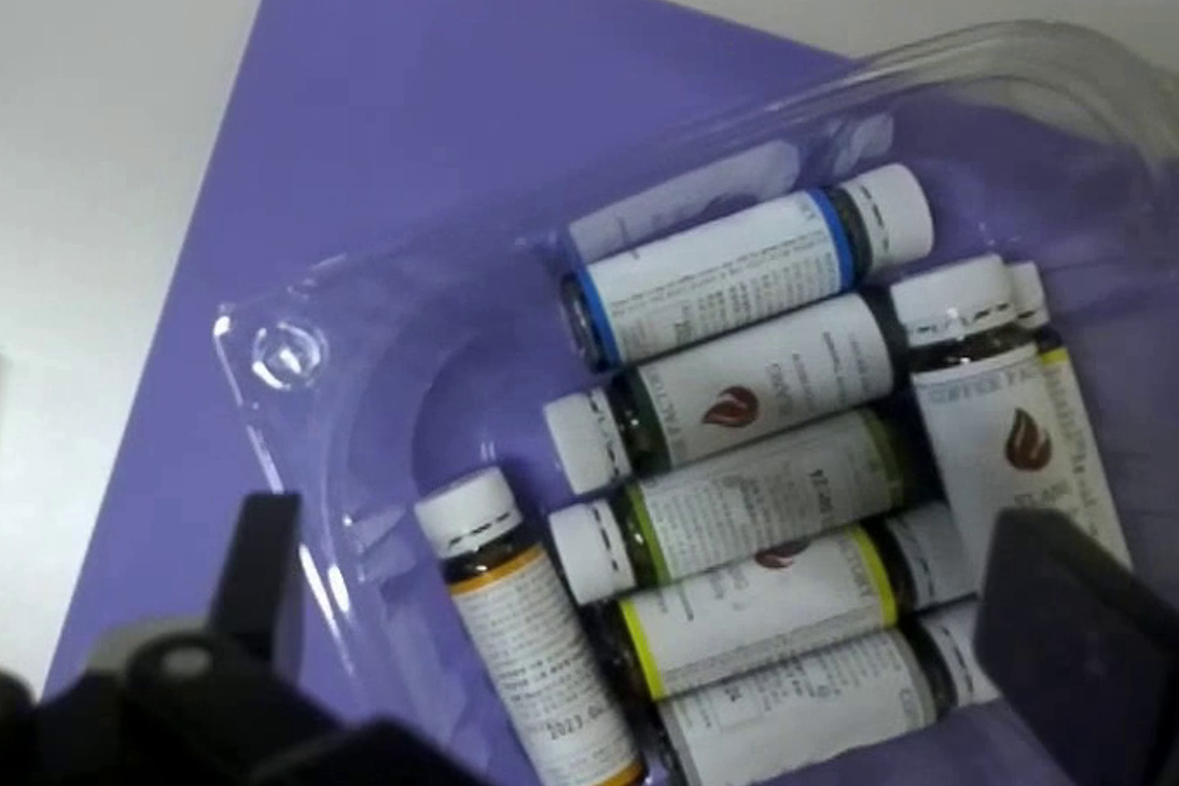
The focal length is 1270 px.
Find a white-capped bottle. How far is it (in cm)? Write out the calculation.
Location: (515, 608)
Edge pixels: (484, 665), (580, 618)
Size in the image = √((580 − 484)² + (665 − 618)²) = 107 px
True size ≈ 2.4 cm
Distance from the camera = focal length × true size ÷ size in the image = 1270 × 2.4 ÷ 107 = 28.5 cm
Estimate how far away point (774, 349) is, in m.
0.277
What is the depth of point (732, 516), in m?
0.280
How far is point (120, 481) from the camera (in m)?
0.311
